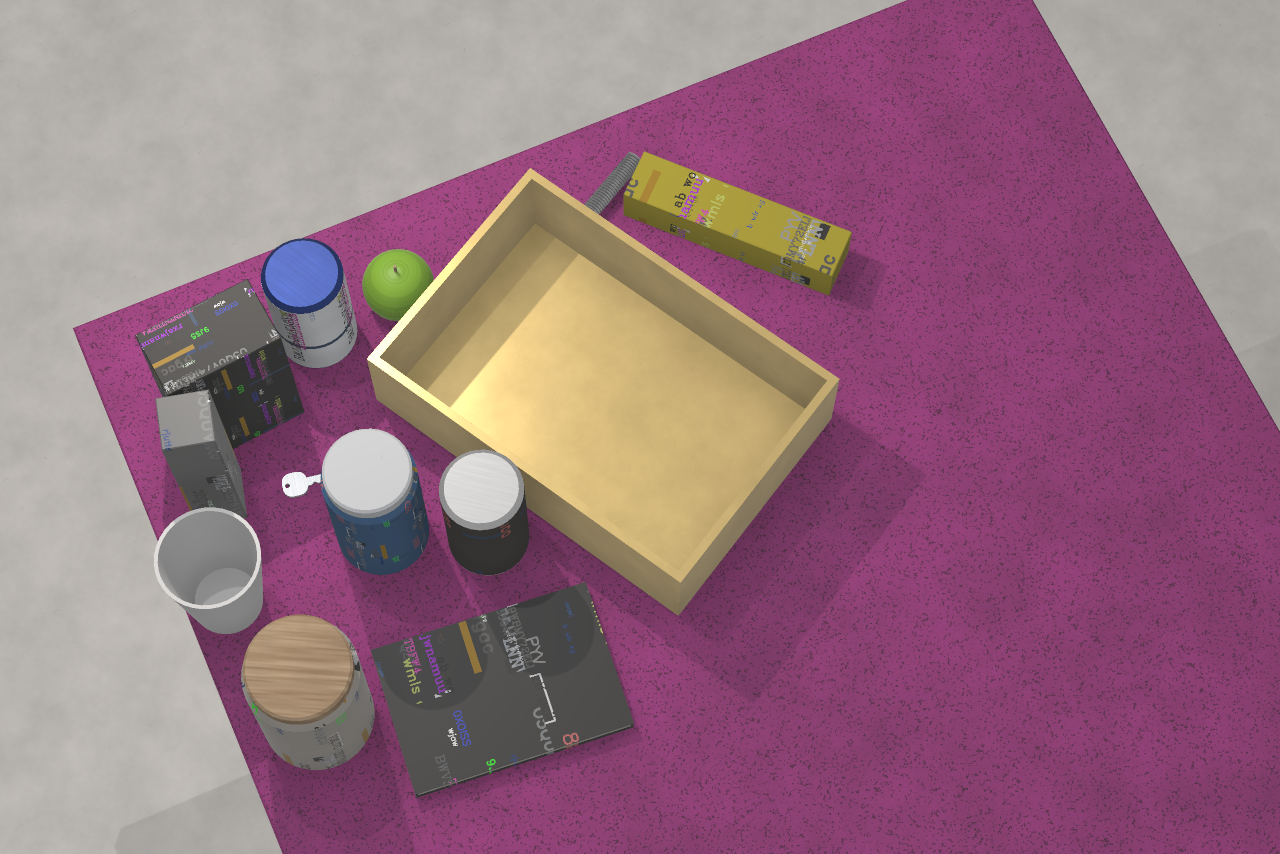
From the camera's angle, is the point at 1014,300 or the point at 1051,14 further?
the point at 1051,14

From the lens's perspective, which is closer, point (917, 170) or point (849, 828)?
point (849, 828)

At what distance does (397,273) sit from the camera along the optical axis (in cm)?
212.8

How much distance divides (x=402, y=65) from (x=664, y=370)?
107.0 centimetres

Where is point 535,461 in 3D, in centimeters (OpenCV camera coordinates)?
(-8.6, 2.8, 212.4)

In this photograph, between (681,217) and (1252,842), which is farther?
(681,217)

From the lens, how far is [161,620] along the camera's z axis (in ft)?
9.354

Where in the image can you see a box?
[736, 223]

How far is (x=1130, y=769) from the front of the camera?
2037 mm

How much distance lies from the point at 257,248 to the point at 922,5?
1.023 metres

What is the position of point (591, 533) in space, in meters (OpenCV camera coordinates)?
(-0.039, 0.085, 2.050)

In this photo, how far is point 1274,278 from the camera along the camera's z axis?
9.873 feet

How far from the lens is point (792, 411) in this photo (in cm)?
214.2

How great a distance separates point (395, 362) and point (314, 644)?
0.289 meters

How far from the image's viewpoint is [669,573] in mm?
2001

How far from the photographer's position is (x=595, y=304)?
2176 millimetres

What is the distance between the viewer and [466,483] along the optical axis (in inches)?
78.37

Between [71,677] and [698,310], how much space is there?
1043 mm
